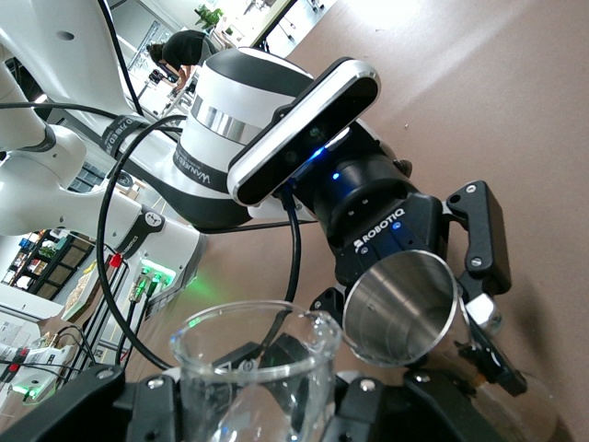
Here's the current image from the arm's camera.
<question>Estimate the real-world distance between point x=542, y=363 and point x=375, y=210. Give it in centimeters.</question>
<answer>14.2</answer>
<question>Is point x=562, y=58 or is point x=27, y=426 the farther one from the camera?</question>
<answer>point x=562, y=58</answer>
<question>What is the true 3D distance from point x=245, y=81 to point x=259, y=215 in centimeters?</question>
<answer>9.6</answer>
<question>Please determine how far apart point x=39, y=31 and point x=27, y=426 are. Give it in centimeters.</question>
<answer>33.9</answer>
